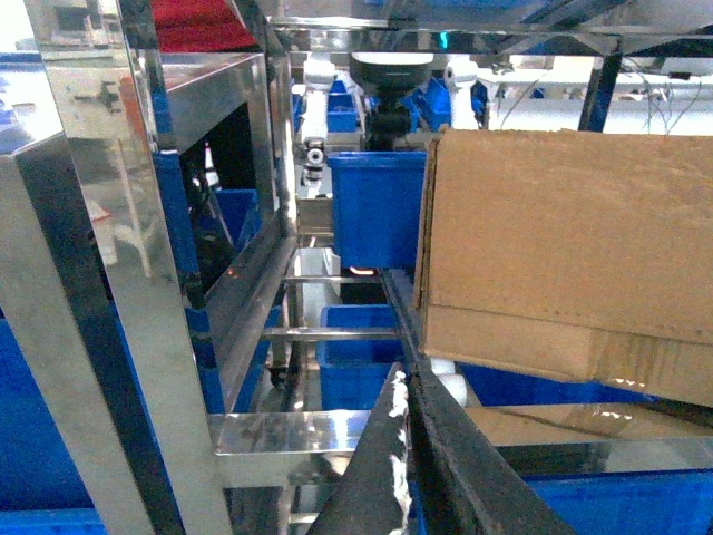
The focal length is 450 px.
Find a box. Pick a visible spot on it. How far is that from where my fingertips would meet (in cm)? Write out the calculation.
Where the fingertips would meet: pixel (406, 379), depth ≈ 10.0 cm
Box: pixel (568, 251), depth ≈ 35.1 cm
Forward = object depth - fingertip depth = 35.1 - 10.0 = 25.1 cm
Right of the fingertips ≈ 14.8 cm
Down from the fingertips ≈ -4.3 cm
Total distance = √(forward² + right² + down²) = √(25.1² + 14.8² + (-4.3)²) = 29.5 cm
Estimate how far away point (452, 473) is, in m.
0.071
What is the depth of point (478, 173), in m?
0.353
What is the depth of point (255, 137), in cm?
92.9
